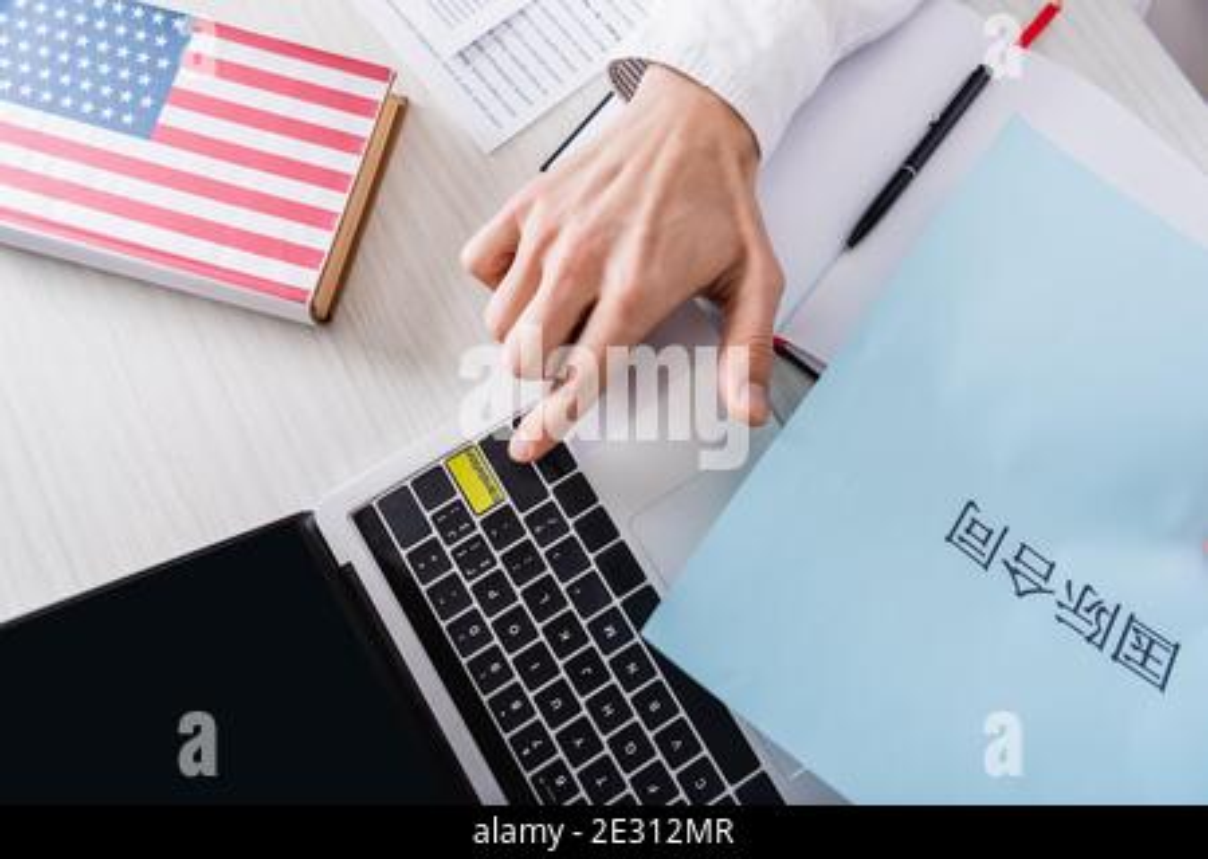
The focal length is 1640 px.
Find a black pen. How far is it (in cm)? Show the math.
Location: (922, 154)
Endpoints: (849, 248), (989, 68)
Span in pixels = √((989 - 849)² + (248 - 68)²) = 228 px
Actual span ≈ 10.6 cm
Depth = focal length · actual span / span in pixels = 1640 · 10.6 / 228 = 76.2 cm
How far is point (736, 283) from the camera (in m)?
0.742
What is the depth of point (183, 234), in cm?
76.6
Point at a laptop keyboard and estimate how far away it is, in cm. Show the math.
Location: (554, 637)
Endpoints: (420, 476), (693, 803)
Span in pixels = √((693 - 420)² + (803 - 476)²) = 426 px
Actual span ≈ 19.1 cm
Depth = focal length · actual span / span in pixels = 1640 · 19.1 / 426 = 73.5 cm
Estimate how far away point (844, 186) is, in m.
0.764
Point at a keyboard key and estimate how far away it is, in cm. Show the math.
Location: (712, 726)
Endpoints: (659, 656), (750, 774)
Span in pixels = √((750 - 659)² + (774 - 656)²) = 149 px
Actual span ≈ 6.6 cm
Depth = focal length · actual span / span in pixels = 1640 · 6.6 / 149 = 72.6 cm
